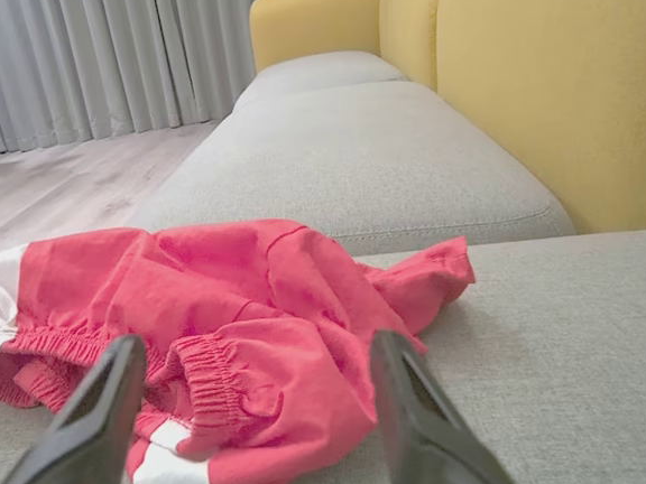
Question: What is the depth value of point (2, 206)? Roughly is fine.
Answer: 2.3 meters

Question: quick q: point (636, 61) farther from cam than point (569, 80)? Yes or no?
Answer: no

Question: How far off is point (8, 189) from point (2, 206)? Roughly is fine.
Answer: 0.4 meters

